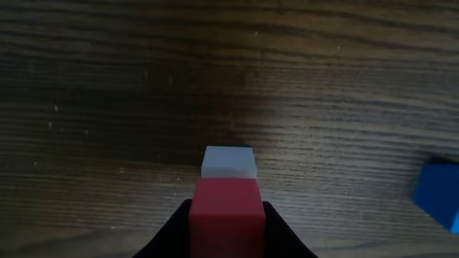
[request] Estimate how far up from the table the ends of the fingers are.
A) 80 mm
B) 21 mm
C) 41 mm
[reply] C
